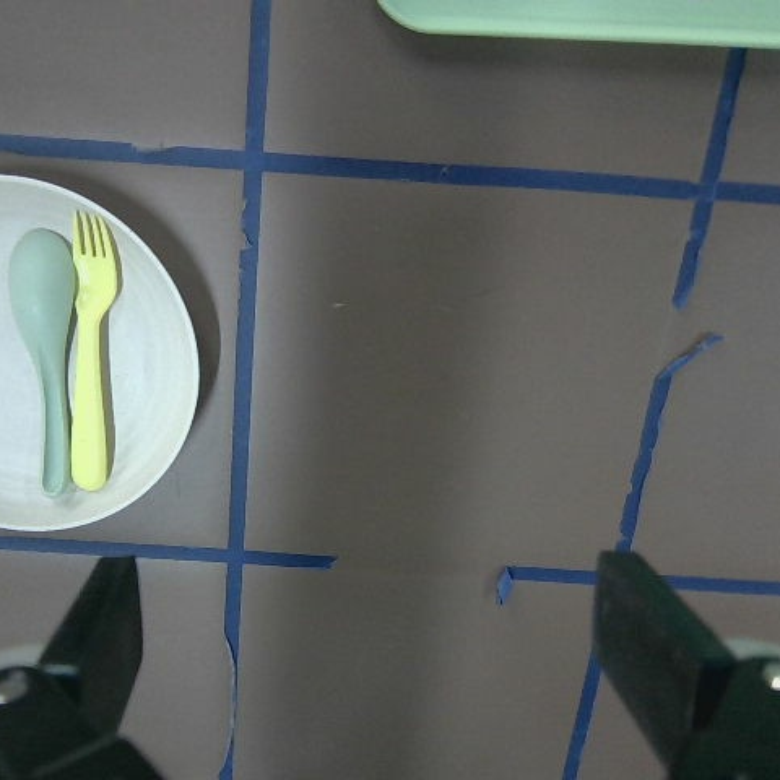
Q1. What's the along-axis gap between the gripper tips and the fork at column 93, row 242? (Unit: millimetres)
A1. 258 mm.

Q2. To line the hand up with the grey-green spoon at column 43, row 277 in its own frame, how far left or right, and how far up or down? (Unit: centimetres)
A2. Left by 16.0 cm, up by 4.5 cm.

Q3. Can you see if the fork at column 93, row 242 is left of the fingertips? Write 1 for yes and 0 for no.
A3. 1

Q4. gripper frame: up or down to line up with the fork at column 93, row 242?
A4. Up.

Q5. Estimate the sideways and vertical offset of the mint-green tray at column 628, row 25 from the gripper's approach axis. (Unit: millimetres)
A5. Right by 138 mm, up by 168 mm.

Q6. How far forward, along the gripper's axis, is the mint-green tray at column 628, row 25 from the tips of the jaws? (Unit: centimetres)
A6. 25.5 cm.

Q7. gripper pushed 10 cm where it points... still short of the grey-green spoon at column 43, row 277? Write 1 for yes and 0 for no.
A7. 1

